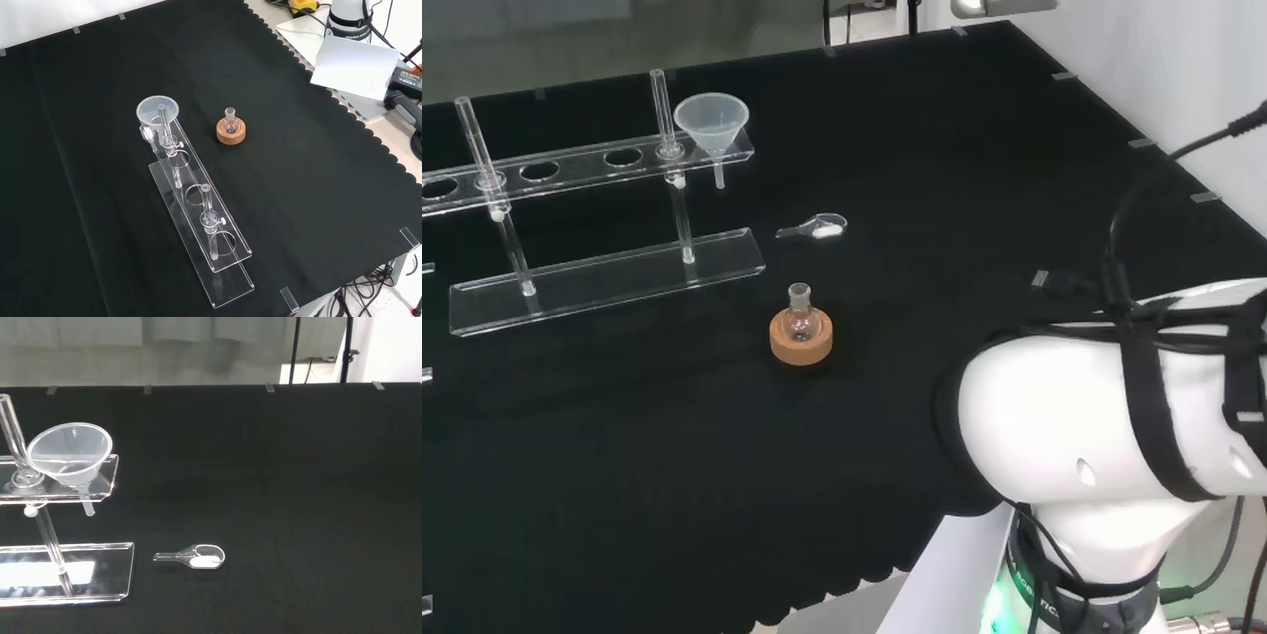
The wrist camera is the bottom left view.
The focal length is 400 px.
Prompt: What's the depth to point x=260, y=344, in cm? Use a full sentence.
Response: The camera sees point x=260, y=344 at a depth of 138.5 cm.

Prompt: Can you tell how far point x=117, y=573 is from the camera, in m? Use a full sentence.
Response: The range from the camera to point x=117, y=573 is 0.586 m.

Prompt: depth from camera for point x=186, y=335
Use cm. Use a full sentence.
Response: In camera coordinates, point x=186, y=335 has a depth of 133.0 cm.

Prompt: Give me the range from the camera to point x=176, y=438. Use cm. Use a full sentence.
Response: Relative to the camera, point x=176, y=438 sits at a depth of 85.6 cm.

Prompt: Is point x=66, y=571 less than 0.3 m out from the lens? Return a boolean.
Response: False

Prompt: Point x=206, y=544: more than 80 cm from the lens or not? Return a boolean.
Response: False

